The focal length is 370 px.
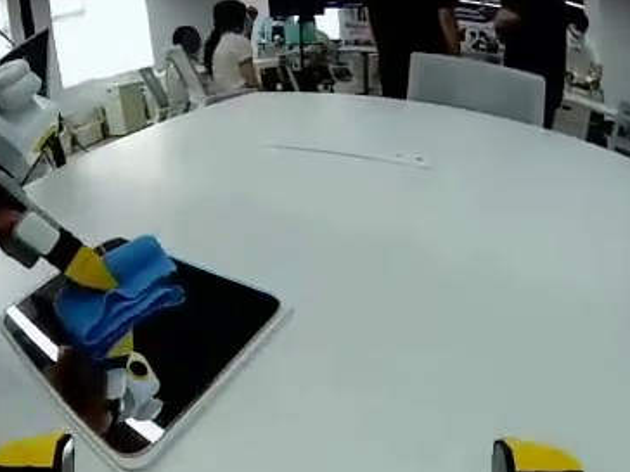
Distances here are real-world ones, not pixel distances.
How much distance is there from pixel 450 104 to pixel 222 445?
118.9 centimetres

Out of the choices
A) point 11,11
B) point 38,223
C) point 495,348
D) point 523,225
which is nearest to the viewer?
point 38,223

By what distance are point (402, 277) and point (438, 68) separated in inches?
41.05

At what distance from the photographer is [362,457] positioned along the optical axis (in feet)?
0.541

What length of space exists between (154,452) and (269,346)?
0.101 metres

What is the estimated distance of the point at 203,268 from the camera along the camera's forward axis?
11.78 inches

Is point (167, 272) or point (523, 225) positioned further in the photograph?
point (523, 225)

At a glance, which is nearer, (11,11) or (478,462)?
(478,462)

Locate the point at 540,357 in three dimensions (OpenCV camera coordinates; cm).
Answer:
(17.3, 8.2, 22.4)

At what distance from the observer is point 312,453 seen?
0.544 ft

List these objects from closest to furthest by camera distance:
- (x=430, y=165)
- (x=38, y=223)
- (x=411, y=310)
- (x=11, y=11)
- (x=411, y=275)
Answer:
(x=38, y=223)
(x=411, y=310)
(x=411, y=275)
(x=430, y=165)
(x=11, y=11)

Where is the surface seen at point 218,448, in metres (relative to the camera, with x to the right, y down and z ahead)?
(-0.048, 0.112, 0.164)

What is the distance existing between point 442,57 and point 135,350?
1.218 metres

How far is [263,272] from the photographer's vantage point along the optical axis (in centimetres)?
29.6

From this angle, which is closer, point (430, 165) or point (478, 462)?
point (478, 462)

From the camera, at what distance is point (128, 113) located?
364.7 cm

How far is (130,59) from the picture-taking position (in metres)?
4.188

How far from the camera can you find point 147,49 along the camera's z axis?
172.60 inches

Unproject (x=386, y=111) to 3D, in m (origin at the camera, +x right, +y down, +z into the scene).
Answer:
(0.190, -0.319, 0.886)

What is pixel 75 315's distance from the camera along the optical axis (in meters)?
0.227

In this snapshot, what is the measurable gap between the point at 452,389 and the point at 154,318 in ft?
0.705

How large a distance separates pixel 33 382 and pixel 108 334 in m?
0.071

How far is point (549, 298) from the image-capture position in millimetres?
281
